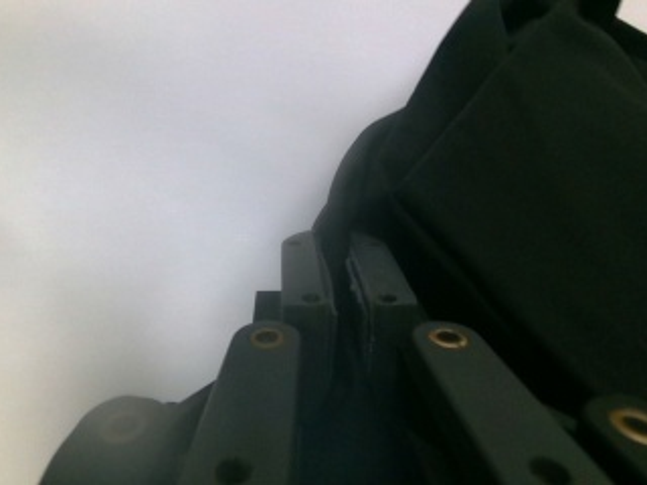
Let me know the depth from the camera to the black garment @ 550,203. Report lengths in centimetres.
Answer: Looks like 13.3 cm.
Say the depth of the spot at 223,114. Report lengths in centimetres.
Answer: Looks like 16.1 cm.
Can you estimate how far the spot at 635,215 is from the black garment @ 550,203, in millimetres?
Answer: It's about 22 mm.
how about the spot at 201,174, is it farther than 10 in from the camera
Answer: nope
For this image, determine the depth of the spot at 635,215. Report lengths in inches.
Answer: The depth is 5.1 in.
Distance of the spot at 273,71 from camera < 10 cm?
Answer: nope
